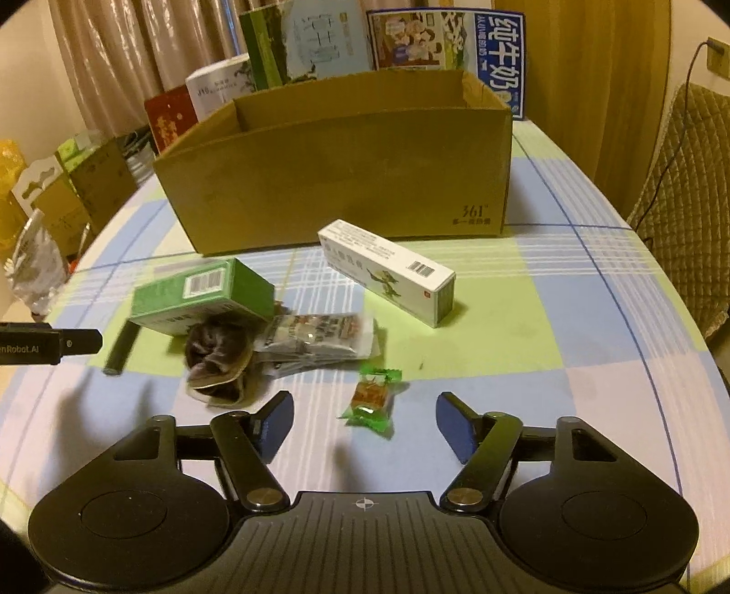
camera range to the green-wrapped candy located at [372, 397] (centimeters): 20.2
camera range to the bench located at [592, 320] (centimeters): 22.8
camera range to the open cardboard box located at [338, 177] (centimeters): 27.4
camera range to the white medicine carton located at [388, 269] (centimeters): 24.4
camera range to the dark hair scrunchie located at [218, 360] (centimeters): 20.5
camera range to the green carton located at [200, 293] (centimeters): 21.0
